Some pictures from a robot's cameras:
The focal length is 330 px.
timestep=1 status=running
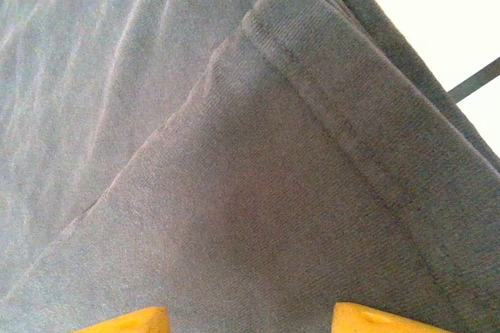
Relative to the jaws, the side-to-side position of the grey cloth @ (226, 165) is 0.8 cm to the left.
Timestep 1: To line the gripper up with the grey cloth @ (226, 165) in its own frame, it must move 3.0 cm up.
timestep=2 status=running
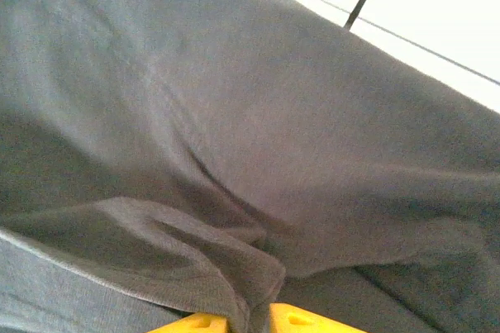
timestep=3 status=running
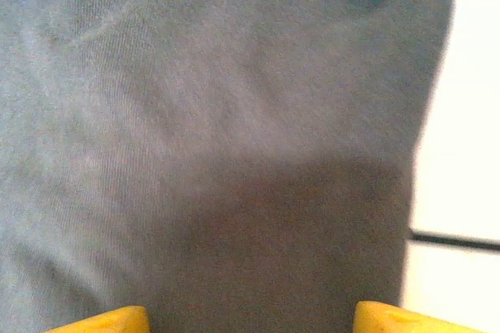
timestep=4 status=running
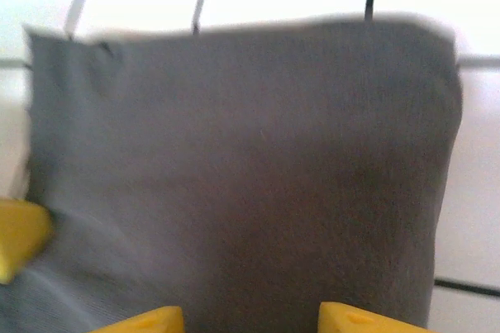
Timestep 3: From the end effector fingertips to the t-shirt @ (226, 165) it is 5.5 cm.
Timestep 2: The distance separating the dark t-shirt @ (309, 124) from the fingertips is 9.4 cm.
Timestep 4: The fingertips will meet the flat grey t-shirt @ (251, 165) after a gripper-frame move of 0.1 cm to the right, 2.5 cm up and 6.0 cm forward.
